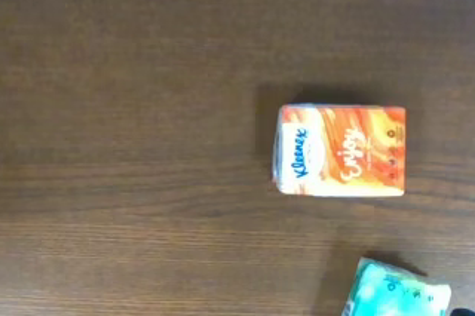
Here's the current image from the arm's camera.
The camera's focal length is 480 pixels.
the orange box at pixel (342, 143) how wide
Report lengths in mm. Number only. 55
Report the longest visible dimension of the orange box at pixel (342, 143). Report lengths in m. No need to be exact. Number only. 0.08
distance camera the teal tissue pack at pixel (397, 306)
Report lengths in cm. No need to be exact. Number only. 29
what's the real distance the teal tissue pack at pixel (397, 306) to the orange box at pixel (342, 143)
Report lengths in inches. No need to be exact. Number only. 4
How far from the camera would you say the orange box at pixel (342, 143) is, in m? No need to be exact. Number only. 0.29
